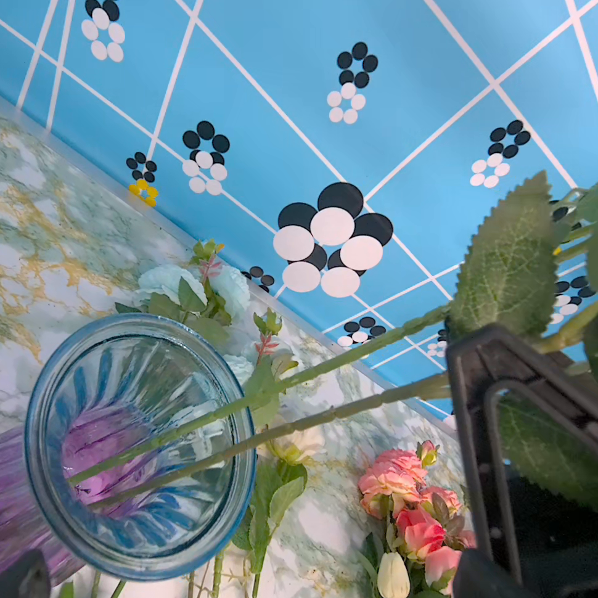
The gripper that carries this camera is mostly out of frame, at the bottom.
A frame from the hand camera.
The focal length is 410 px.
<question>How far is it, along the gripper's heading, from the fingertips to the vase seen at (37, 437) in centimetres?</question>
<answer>around 5.1 cm</answer>
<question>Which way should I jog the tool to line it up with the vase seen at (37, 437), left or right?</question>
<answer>left</answer>
